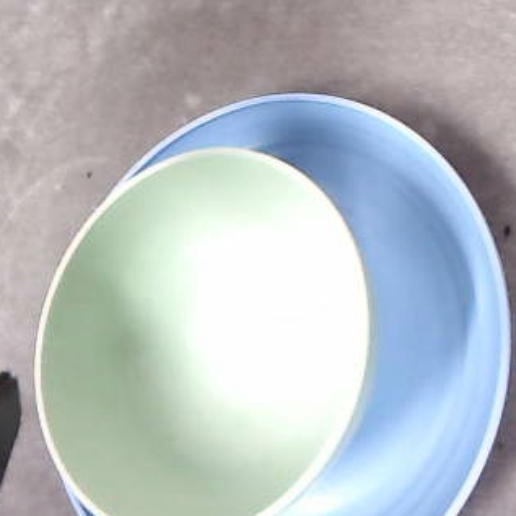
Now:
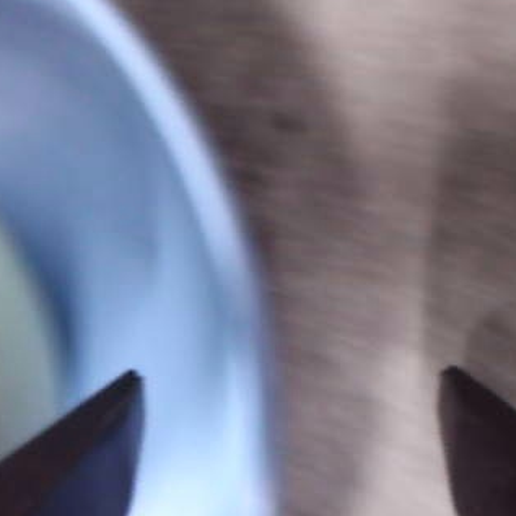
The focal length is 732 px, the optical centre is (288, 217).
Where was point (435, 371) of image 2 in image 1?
out of view
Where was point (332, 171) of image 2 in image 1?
out of view
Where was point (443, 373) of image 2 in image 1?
on the gripper
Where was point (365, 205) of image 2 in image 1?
out of view
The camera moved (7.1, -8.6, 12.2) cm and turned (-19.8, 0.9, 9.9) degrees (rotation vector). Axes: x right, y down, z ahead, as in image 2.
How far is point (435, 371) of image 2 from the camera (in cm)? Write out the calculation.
Same point in image 1: out of view, so can't triangulate
Depth by eye ≈ 13.3 cm
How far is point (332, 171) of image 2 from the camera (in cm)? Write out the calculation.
Same point in image 1: out of view, so can't triangulate
Depth by eye ≈ 13.9 cm
